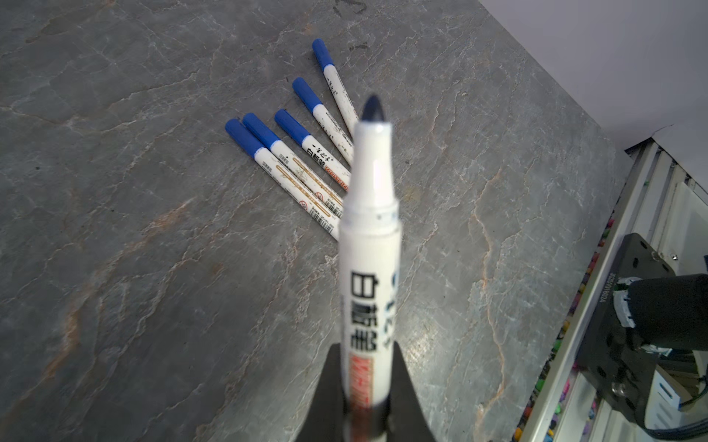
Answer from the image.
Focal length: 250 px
Comparing the point at column 199, row 32 with the point at column 160, row 391, the nearer to the camera is the point at column 160, row 391.
The distance from the point at column 173, row 282 to the point at column 104, row 262 is 0.044 m.
As far as I can tell, the point at column 104, row 262 is 0.164 m from the camera.
Seen from the camera, the point at column 129, row 130 lies at a depth of 0.195 m.
